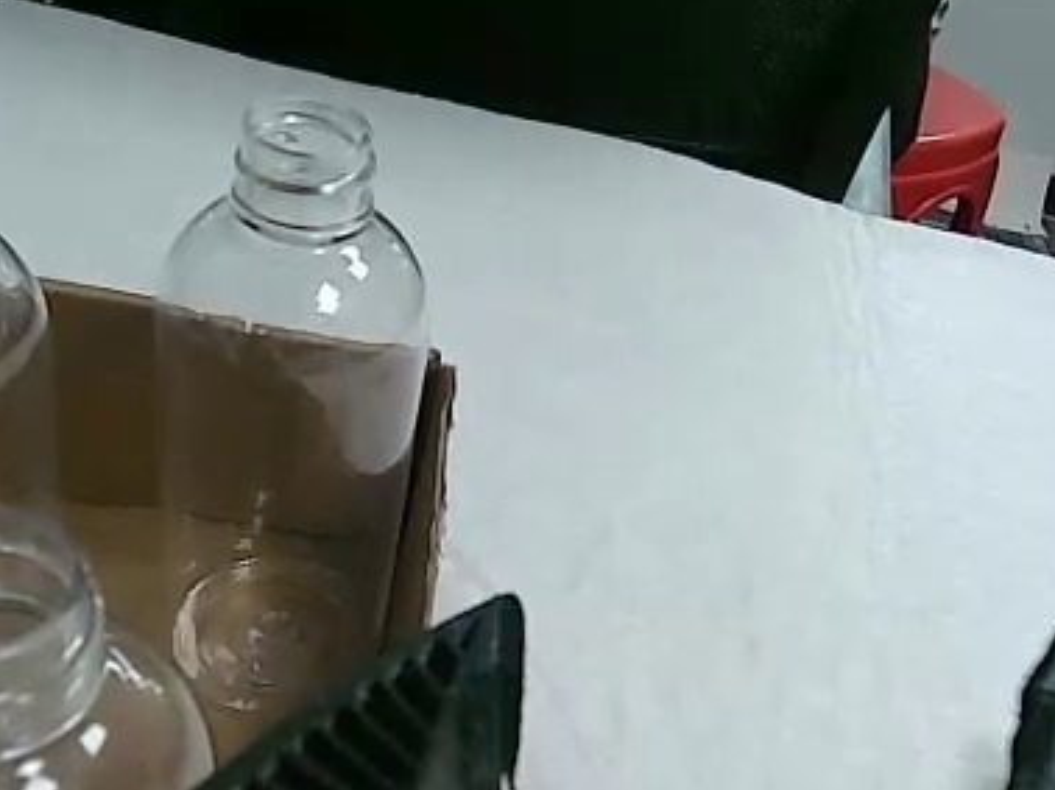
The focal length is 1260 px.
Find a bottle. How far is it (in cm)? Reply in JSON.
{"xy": [291, 288], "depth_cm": 17.5}
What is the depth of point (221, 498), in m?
0.199
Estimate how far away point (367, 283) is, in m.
0.179
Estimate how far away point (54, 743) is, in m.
0.110
